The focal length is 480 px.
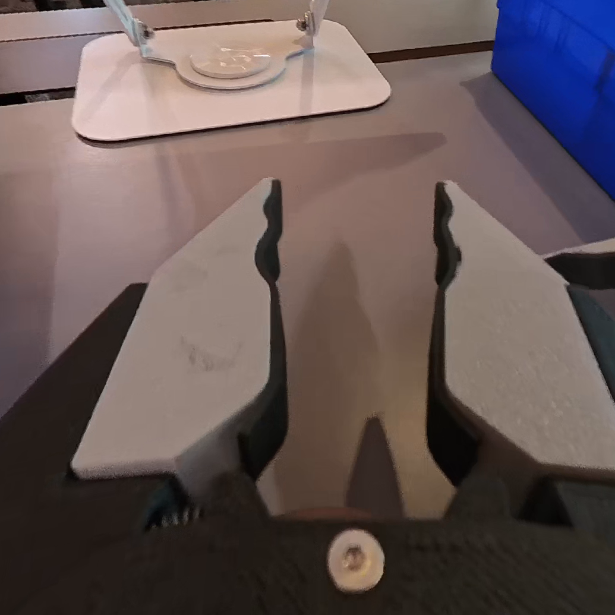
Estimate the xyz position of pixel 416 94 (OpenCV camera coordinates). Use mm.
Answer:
(87, -170, 346)

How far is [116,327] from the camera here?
89 mm

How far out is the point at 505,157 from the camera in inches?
11.55

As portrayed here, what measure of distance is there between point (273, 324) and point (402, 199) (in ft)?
0.683

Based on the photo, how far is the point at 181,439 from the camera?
0.072 metres

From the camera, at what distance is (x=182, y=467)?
0.069 metres

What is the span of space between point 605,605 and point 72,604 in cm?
5.2

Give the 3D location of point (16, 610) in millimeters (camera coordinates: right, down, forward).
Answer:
(-29, 30, 59)

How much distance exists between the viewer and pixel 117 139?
1.021ft

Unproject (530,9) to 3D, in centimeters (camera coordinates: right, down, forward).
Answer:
(15.5, -20.7, 28.5)

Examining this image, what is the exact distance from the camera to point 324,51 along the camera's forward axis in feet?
1.252

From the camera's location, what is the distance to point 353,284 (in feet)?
0.777

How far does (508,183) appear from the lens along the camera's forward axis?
0.279 meters

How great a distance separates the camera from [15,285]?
24.6cm
